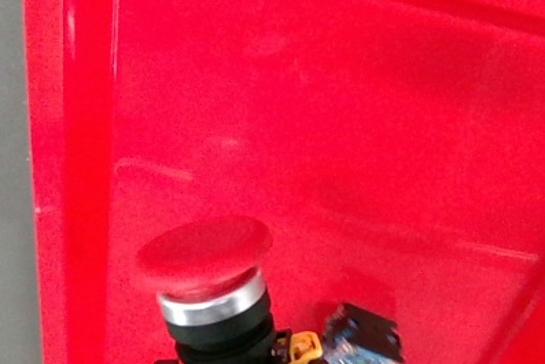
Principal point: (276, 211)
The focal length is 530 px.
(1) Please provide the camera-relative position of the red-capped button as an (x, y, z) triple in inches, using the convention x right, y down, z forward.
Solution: (-0.8, 0.5, 5.4)
